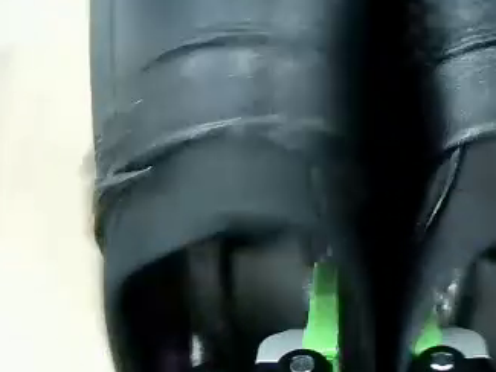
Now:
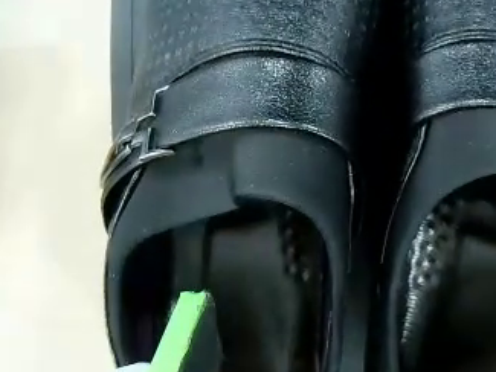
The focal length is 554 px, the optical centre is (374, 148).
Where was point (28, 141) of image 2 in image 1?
[14, 146]
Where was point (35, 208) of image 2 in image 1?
[23, 217]
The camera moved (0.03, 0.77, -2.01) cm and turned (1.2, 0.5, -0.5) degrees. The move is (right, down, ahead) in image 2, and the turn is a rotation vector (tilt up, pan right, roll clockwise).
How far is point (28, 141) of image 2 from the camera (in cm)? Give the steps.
Same point in image 1: (14, 146)
Lens distortion: too large to triangulate
Estimated depth ≈ 29.9 cm
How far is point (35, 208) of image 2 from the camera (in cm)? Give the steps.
Same point in image 1: (23, 217)
Lens distortion: too large to triangulate
Estimated depth ≈ 29.2 cm
